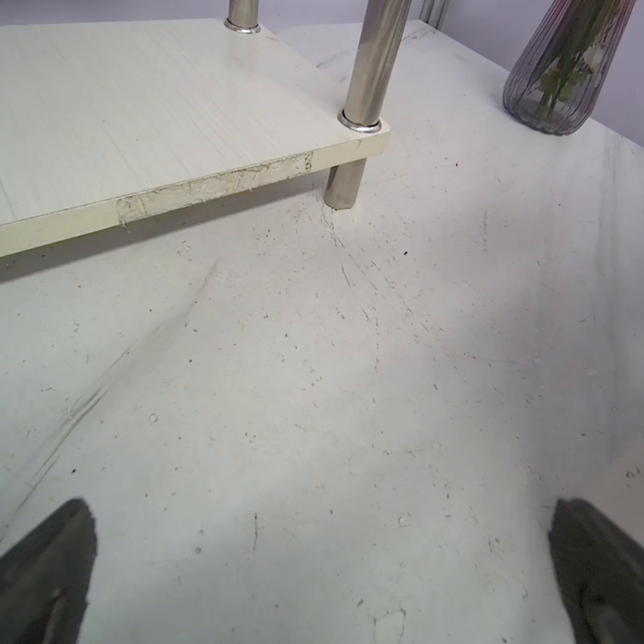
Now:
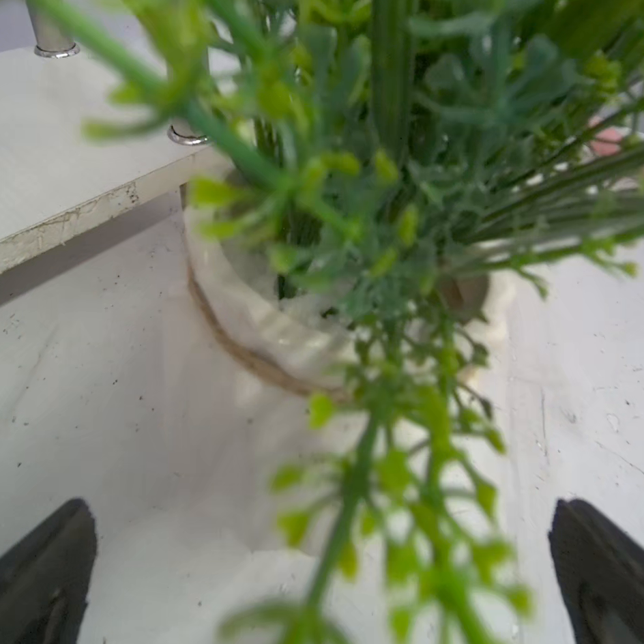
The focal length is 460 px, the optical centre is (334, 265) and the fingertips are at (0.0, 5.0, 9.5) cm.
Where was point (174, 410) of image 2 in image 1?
[312, 353]
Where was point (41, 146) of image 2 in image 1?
[237, 106]
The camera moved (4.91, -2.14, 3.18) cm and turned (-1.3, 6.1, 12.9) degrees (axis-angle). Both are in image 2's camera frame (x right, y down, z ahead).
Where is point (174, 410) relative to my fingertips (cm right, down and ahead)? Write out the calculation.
Same point in image 1: (312, 353)
Lens distortion: small
Without the rotation = (312, 353) rotated by (1.3, -6.1, -12.9) degrees = (282, 351)
Shift in x = 282 − 174 = 108 px
Pixels from centre = 282 − 334 = -52 px
Depth = (focal length × move right − pixels from centre × move ahead) / shift = (460 × 4.91 − (-52) × 3.18) / 108 = (2258.6 − (-165.36)) / 108 = 2423.96 / 108 = 22.4 cm
Right of the camera ≈ -7.8 cm
Down from the camera ≈ 6.6 cm
From the fingertips = (right, down, depth) − fingertips = (-7.8, 6.6, 22.4) − (0.0, 5.0, 9.5) = (-7.8, 1.6, 12.9) cm
Between the fingers? no
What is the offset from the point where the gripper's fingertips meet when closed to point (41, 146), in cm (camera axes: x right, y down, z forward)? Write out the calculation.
Same point in image 1: (237, 106)
Lens distortion: small
Without the rotation = (237, 106) rotated by (1.3, -6.1, -12.9) degrees = (148, 121)
Shift in x = 148 − 41 = 107 px
Pixels from centre = 148 − 334 = -186 px
Depth = (focal length × move right − pixels from centre × move ahead) / shift = (460 × 4.91 − (-186) × 3.18) / 107 = (2258.6 − (-591.48)) / 107 = 2850.08 / 107 = 26.6 cm
Right of the camera ≈ -17.0 cm
Down from the camera ≈ -6.4 cm
From the fingertips = (right, down, depth) − fingertips = (-17.0, -6.4, 26.6) − (0.0, 5.0, 9.5) = (-17.0, -11.4, 17.1) cm
Between the fingers? no
